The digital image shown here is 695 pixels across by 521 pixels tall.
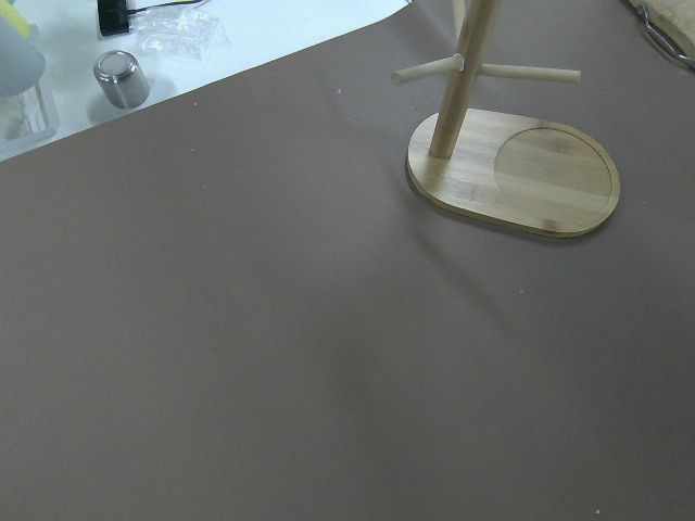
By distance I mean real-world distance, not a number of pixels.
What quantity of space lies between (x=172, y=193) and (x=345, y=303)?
0.693 ft

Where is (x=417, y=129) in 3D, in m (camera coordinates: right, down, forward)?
(0.074, -0.143, 0.538)

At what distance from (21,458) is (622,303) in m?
0.54

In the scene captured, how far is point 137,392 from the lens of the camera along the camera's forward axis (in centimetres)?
42.8

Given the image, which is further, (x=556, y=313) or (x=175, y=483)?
(x=556, y=313)

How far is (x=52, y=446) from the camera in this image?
1.341 ft

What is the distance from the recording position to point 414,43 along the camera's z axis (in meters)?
0.60

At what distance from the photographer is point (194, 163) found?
527mm

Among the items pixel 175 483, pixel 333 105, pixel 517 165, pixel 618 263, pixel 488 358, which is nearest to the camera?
pixel 175 483

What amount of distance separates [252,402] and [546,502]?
250 millimetres

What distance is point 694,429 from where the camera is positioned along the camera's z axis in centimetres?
42.3

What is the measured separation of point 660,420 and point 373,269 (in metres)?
0.28

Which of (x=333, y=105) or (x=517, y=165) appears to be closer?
(x=517, y=165)

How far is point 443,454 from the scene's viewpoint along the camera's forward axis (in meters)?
0.41

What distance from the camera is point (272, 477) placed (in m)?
0.40

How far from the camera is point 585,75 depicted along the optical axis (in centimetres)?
58.9

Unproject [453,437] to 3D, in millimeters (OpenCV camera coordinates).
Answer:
(87, 144, 417)

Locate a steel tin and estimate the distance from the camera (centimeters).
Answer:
(119, 78), 64.6 centimeters
